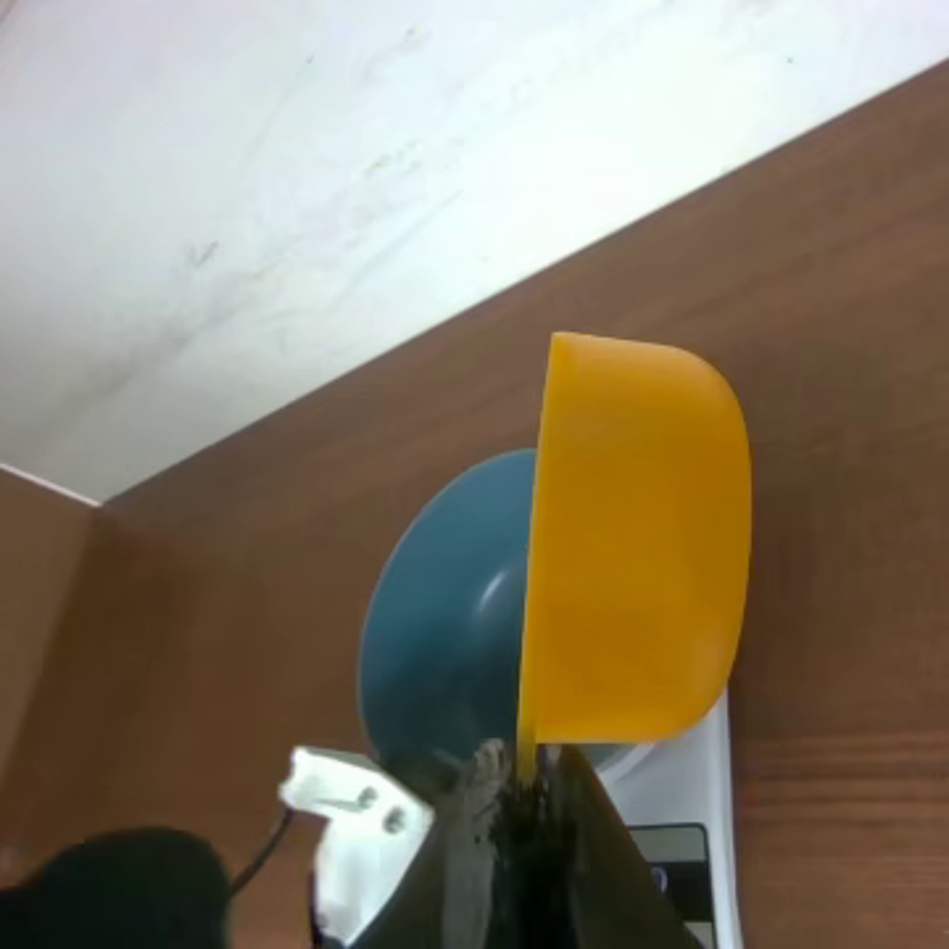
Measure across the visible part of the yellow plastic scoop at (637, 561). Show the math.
Physical size ≈ 2.5 cm
Opposite edges: (531, 553), (747, 571)
Size in pixels = √((747 − 531)² + (571 − 553)²) = 217 px
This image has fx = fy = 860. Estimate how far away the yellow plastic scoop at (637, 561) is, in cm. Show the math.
Distance = focal length × physical size ÷ size in pixels = 860 × 2.5 ÷ 217 = 9.9 cm
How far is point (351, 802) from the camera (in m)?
0.304
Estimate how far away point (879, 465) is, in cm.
41.6
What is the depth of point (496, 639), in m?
0.468
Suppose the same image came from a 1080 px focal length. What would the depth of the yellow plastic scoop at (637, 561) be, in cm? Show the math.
Distance = focal length × physical size ÷ size in pixels = 1080 × 2.5 ÷ 217 = 12.4 cm
